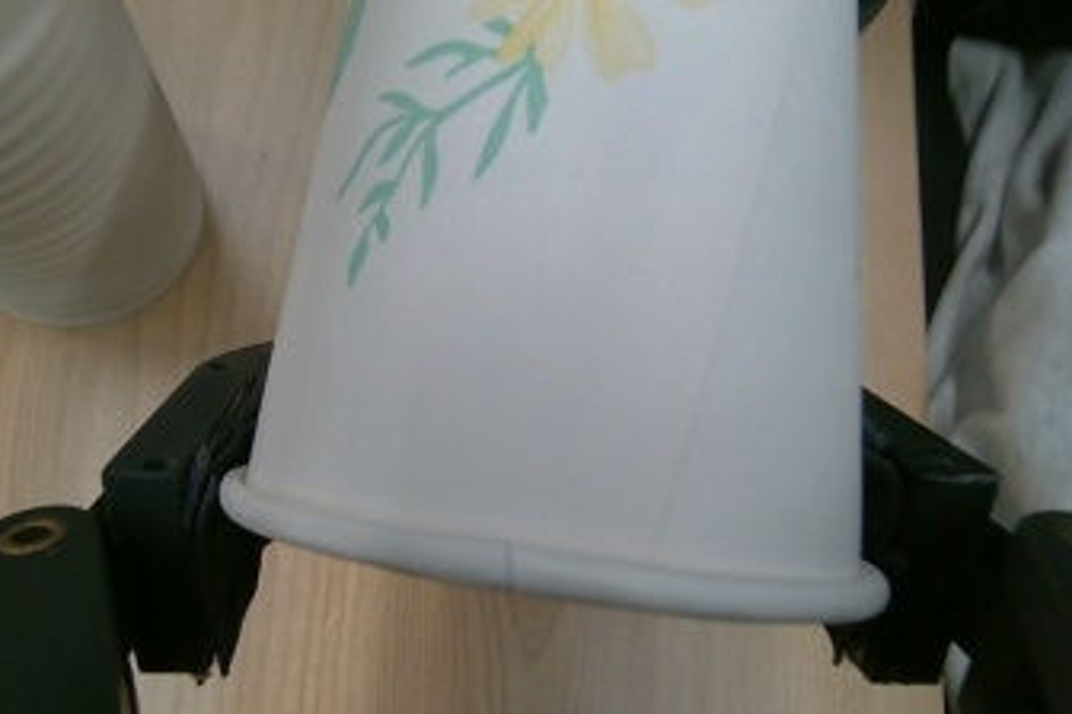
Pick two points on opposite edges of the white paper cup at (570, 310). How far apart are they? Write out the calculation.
Real size ≈ 5.9 cm
Endpoints: (285, 310), (856, 310)
Apparent size = 856 - 285 = 571 px
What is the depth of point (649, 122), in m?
0.062
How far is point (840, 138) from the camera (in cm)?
6.9
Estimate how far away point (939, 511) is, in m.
0.073
